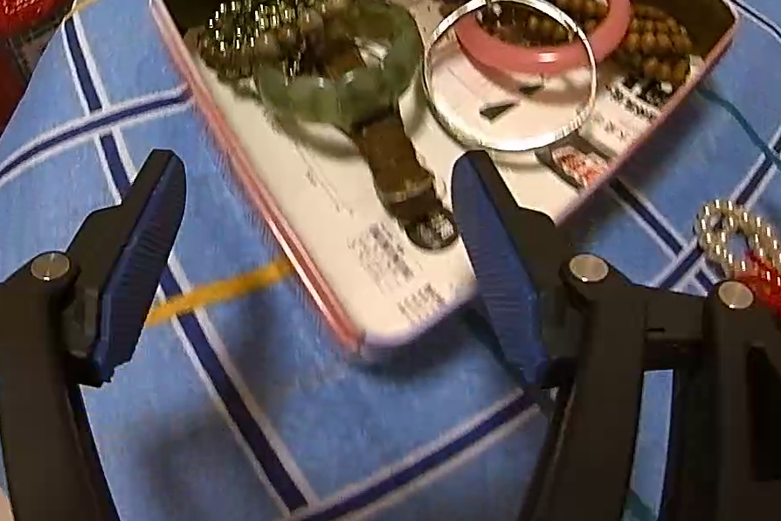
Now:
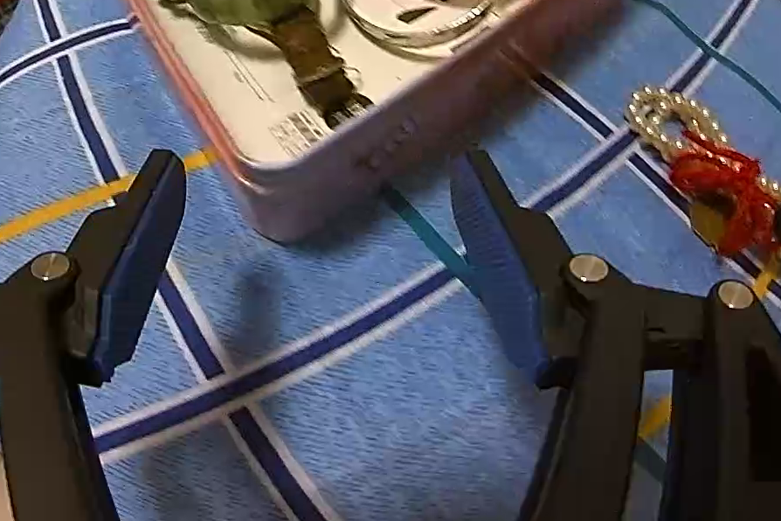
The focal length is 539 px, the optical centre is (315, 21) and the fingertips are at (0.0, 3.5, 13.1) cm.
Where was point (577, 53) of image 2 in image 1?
[656, 163]
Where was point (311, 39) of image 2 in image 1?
[397, 147]
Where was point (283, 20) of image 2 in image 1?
[367, 123]
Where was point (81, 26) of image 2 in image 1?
[126, 96]
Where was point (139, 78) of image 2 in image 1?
[197, 168]
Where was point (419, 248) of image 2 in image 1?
[500, 376]
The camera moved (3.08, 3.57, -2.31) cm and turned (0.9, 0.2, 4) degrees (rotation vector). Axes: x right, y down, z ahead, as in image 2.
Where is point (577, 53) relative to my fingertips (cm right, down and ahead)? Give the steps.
Match in image 1: (656, 163)
Lens distortion: too large to triangulate
Depth by eye ≈ 20.0 cm
Right of the camera ≈ 10.6 cm
Down from the camera ≈ 1.3 cm
From the fingertips = (right, down, depth) - fingertips = (10.6, 1.3, 20.0) - (0.0, 3.5, 13.1) = (10.6, -2.2, 6.9) cm
Is that point where the fingertips would close? no
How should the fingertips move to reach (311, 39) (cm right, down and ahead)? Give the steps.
Match in image 1: (397, 147)
Lens distortion: small
Corrected for the turn = (397, 147) rotated by (-0.9, -0.2, -4) degrees = (404, 150)
Disparity in y = 150 - 39 = 111 px
Pixels from centre = 150 - 21 = 129 px
Depth = (focal length * move down - pixels from centre * move ahead) / disparity = (539 * 3.57 - 129 * (-2.31)) / 111 = (1924.23 - (-297.99)) / 111 = 2222.22 / 111 = 20.0 cm
Right of the camera = (x - centre x) * depth / focal length = (311 - 315) * 20.0 / 539 = -0.1 cm
Down from the camera = (y - centre y) * depth / focal length = (39 - 21) * 20.0 / 539 = 0.7 cm
From the fingertips = (right, down, depth) - fingertips = (-0.1, 0.7, 20.0) - (0.0, 3.5, 13.1) = (-0.1, -2.8, 6.9) cm
Is that point where the fingertips would close? no
